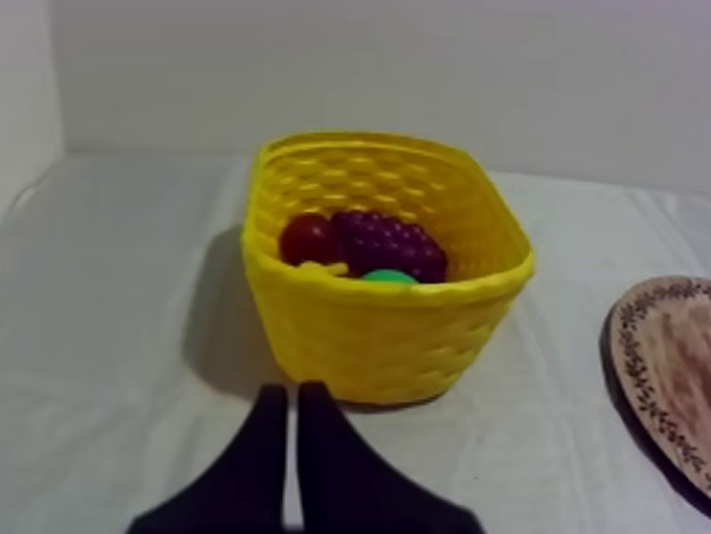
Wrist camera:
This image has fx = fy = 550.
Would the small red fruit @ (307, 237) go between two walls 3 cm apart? no
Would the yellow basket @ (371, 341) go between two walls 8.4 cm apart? no
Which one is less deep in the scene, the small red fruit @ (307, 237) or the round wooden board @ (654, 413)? The round wooden board, by the look of it.
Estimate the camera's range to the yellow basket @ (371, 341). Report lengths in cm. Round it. Roughly 31 cm from the viewpoint.
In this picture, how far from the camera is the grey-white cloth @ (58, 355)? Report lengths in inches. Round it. Its depth is about 16 in.
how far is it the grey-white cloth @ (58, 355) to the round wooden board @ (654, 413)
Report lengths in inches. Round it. Around 18 in.
